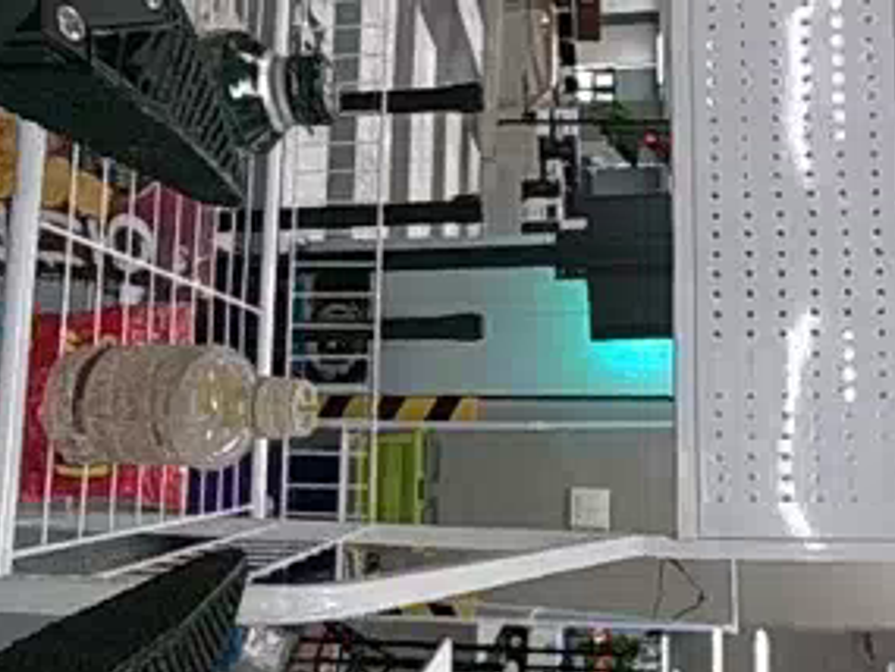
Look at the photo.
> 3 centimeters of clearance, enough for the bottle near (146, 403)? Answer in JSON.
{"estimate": false}
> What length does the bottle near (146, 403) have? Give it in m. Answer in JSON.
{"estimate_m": 0.129}
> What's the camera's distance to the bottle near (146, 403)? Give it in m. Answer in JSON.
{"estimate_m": 0.324}
